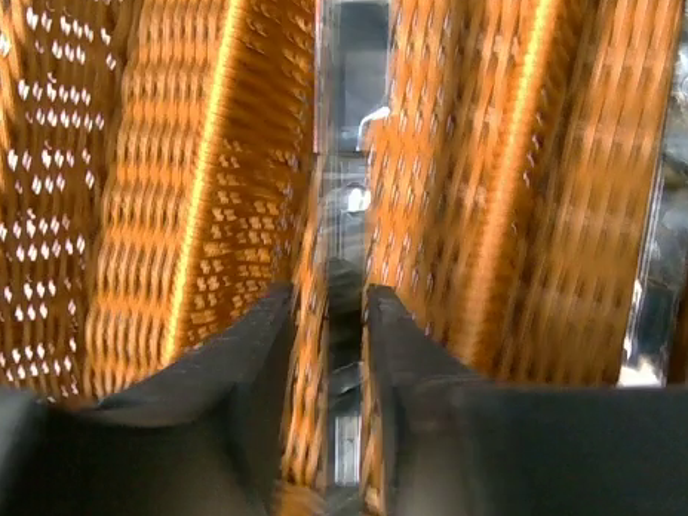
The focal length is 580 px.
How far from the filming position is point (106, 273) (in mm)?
249

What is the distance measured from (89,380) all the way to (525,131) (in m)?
0.209

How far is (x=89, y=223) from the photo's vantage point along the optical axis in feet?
0.804

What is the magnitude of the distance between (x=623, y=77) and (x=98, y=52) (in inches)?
7.64

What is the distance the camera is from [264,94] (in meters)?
0.180

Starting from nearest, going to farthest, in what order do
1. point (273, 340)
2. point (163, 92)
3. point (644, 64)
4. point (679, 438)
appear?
point (679, 438) < point (273, 340) < point (644, 64) < point (163, 92)

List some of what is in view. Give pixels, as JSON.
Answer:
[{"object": "knife", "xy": [343, 175]}]

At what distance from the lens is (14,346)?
226 mm

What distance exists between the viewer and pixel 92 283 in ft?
0.823

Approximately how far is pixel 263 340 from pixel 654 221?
119 millimetres

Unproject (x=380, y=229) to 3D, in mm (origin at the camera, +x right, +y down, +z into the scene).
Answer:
(13, -10, 202)

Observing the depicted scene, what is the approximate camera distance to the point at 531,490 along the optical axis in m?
0.042

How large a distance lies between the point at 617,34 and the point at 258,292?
14.1 centimetres

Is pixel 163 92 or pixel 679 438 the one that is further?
pixel 163 92

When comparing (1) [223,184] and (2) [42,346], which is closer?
(1) [223,184]

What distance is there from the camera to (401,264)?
0.658 ft

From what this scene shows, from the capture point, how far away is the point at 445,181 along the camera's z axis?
194 mm

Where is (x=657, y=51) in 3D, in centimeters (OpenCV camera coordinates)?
(9.3, -6.2, 16.8)
